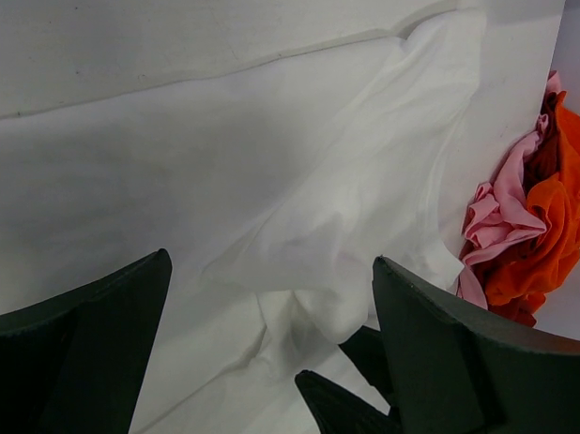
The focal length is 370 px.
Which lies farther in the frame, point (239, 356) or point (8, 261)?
point (239, 356)

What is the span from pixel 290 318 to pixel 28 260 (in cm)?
15.5

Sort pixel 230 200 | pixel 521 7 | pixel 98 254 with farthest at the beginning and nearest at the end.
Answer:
pixel 521 7 > pixel 230 200 > pixel 98 254

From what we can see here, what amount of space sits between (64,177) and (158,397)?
124 mm

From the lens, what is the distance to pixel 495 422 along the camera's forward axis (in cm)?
6.6

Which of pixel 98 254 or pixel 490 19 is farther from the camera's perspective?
pixel 490 19

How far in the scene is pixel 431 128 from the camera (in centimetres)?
27.9

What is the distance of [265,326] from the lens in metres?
0.23

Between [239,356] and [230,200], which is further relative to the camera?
[239,356]

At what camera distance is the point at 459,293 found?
46.4cm

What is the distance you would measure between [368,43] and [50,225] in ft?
0.61

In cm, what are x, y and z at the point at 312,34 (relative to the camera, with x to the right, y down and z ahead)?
(1.1, -9.5, 18.9)

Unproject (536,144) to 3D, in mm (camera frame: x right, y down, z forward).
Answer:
(315, -92, 470)

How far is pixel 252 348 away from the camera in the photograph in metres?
0.23

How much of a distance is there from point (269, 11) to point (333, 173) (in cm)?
9.6

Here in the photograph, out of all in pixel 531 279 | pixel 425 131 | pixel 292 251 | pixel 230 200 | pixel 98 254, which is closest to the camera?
pixel 98 254

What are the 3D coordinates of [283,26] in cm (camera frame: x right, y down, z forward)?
(-0.3, -9.2, 17.6)

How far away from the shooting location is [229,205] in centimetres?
18.2

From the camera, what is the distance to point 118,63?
132mm

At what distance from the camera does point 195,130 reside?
15.9cm

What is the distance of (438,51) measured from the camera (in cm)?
23.9

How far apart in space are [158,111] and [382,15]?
0.506ft

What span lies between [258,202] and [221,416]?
0.14m
